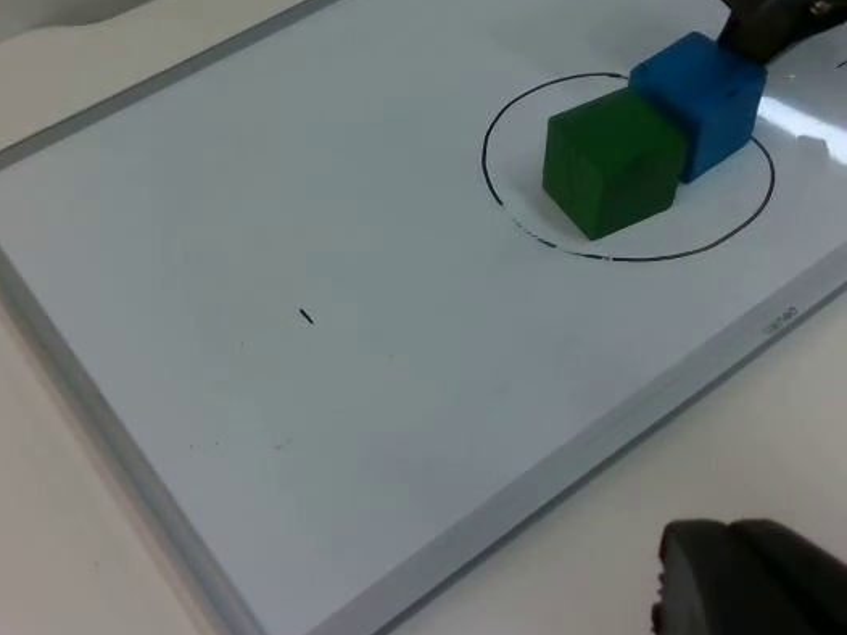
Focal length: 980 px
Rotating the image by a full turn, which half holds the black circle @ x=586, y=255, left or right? right
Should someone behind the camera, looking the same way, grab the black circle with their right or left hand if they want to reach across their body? left
